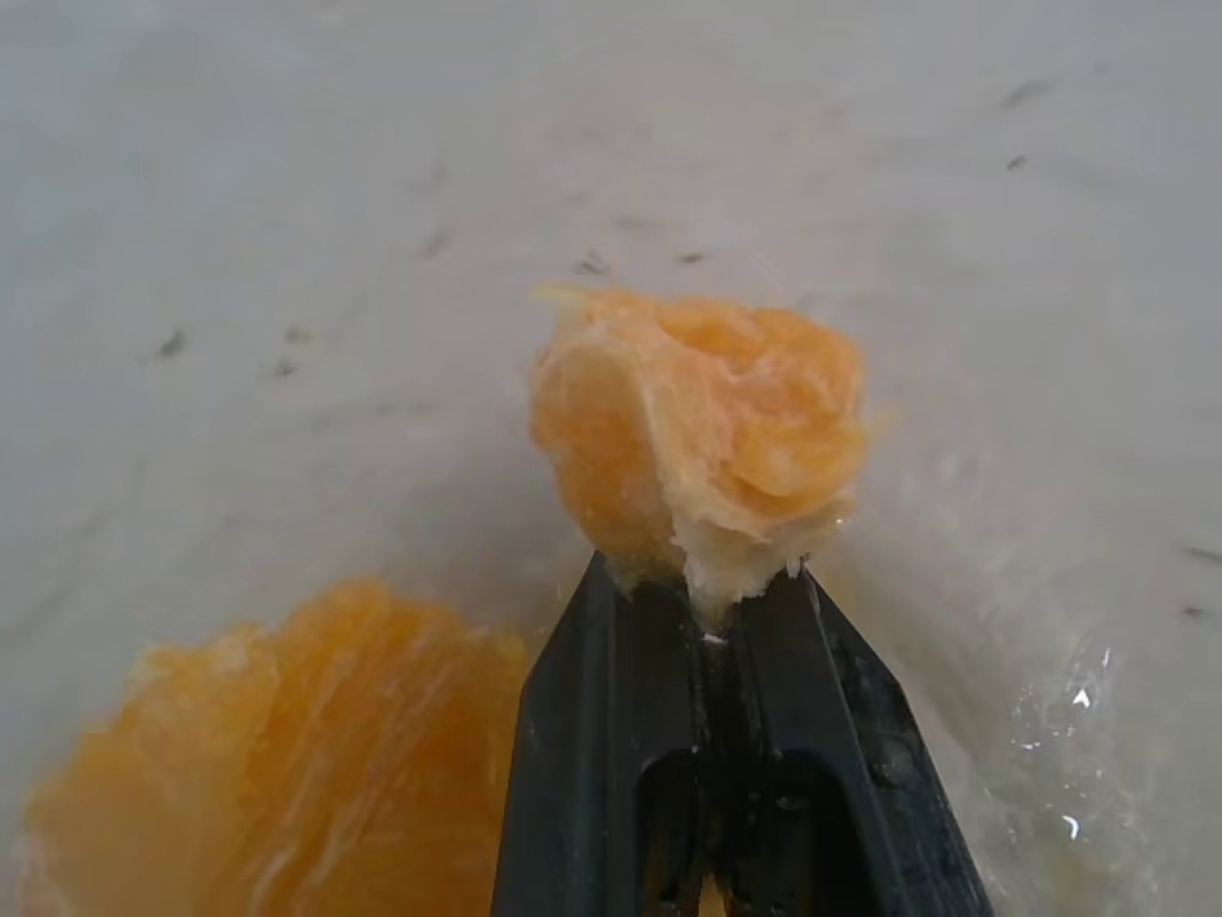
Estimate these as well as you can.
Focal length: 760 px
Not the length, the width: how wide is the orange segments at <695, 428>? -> Just about 1.3 in.
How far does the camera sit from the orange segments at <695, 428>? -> Its depth is about 2.9 in.
